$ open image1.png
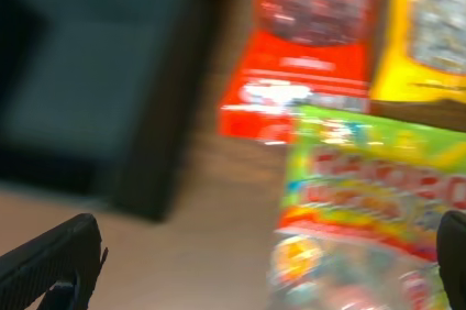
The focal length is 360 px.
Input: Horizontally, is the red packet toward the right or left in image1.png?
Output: right
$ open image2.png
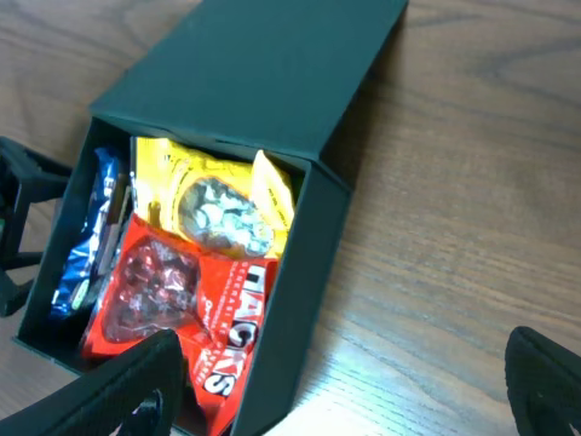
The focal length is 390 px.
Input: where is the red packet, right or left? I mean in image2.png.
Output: left
